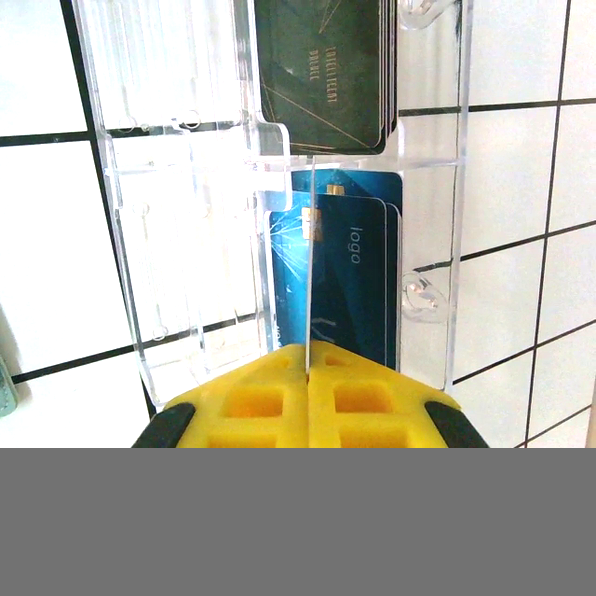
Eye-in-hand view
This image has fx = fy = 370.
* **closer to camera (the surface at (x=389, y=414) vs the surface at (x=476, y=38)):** the surface at (x=389, y=414)
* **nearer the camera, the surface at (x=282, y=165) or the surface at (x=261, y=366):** the surface at (x=261, y=366)
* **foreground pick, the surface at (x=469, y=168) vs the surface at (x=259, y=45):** the surface at (x=259, y=45)
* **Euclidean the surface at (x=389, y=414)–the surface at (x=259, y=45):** 4.2 inches
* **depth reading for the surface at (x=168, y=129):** 6.4 inches
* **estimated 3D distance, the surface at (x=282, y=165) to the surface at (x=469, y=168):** 6.7 inches
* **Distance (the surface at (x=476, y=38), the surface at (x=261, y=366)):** 9.2 inches
